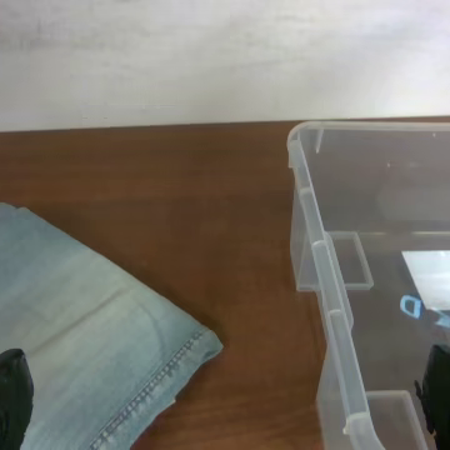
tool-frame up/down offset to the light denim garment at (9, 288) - Down by 12.6 cm.
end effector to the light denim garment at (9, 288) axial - 21.4 cm.
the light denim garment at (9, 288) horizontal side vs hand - Left.
